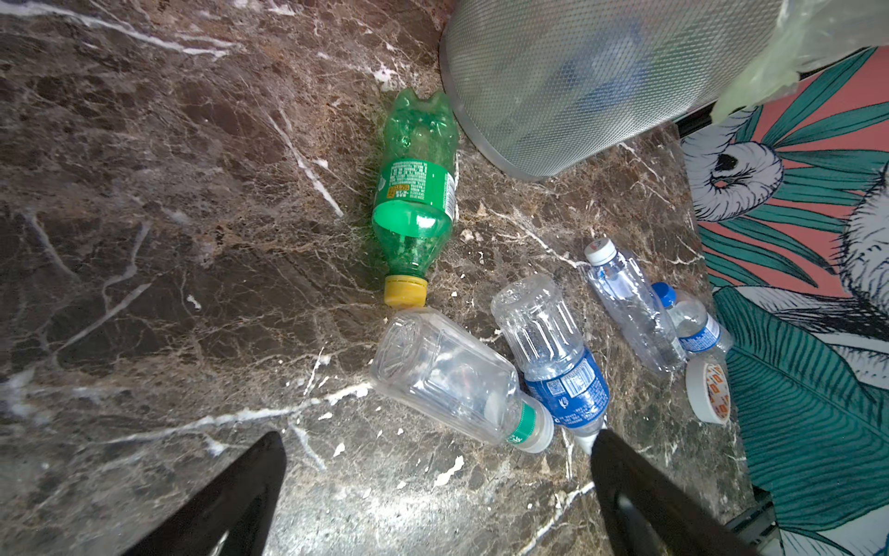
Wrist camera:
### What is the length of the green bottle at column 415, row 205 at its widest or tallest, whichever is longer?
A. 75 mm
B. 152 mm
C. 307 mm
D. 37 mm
B. 152 mm

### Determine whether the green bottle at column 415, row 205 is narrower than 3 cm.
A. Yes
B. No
B. No

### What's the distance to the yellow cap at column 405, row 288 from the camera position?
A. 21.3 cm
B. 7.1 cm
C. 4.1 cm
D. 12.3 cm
A. 21.3 cm

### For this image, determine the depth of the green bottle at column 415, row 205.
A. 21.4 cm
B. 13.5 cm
A. 21.4 cm

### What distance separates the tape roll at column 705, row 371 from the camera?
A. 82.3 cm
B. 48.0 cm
B. 48.0 cm

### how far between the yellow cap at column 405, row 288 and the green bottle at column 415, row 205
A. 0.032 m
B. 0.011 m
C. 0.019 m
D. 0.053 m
D. 0.053 m

